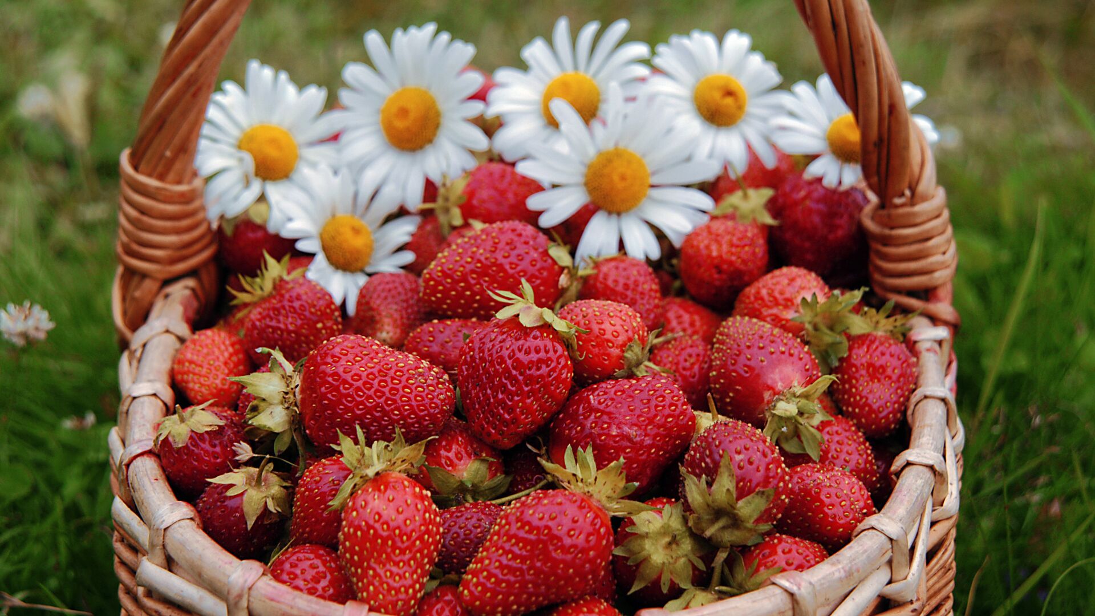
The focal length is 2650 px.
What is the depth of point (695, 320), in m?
0.88
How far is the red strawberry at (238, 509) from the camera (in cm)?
81.5
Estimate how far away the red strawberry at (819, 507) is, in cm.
81.3
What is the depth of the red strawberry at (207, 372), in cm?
85.9
